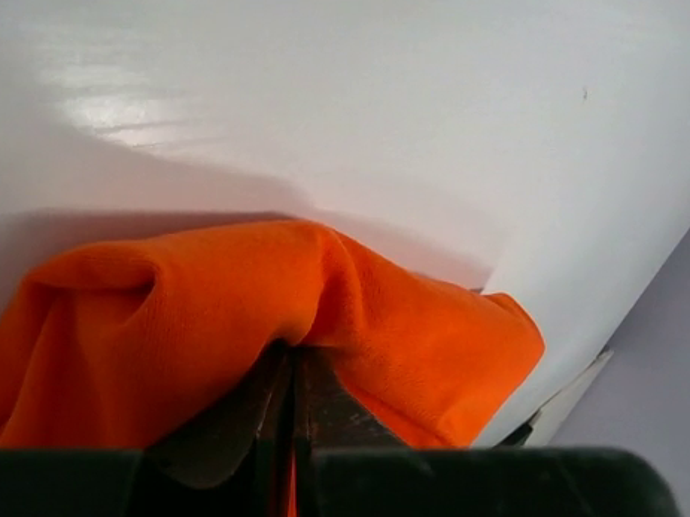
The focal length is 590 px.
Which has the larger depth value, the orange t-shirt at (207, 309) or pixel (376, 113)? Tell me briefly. Pixel (376, 113), I'd say.
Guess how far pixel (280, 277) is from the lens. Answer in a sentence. It's about 116 millimeters away.
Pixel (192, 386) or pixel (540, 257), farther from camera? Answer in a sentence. Pixel (540, 257) is further away.
